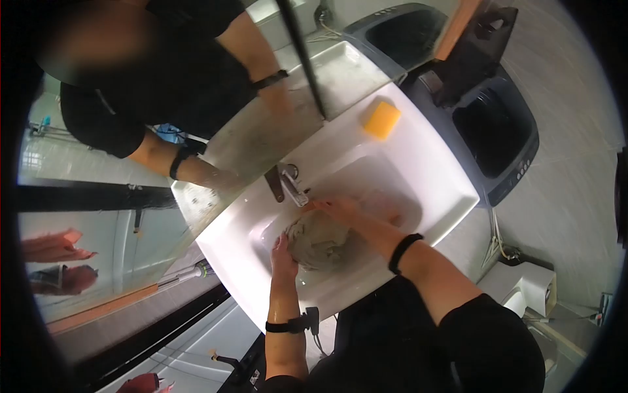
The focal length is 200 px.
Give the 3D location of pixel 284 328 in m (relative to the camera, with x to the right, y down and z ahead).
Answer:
(-0.089, 0.291, 0.370)

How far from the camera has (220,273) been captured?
0.565 meters

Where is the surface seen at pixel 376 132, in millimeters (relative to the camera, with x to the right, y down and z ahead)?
(148, -182, 537)

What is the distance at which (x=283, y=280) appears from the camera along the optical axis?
17.02 inches

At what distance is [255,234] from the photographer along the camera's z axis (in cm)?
58.5

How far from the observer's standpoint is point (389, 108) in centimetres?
51.8

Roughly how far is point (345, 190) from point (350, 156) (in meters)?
0.101

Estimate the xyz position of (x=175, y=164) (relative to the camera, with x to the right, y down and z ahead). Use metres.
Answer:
(-0.368, -0.081, 0.389)

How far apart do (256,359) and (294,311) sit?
0.309 metres

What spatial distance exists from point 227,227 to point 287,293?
290mm

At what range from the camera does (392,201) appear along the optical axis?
1.840 ft

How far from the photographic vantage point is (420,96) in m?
0.473

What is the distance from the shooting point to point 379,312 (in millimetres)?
466

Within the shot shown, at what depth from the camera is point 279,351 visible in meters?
0.324

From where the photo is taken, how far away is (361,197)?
1.925 ft
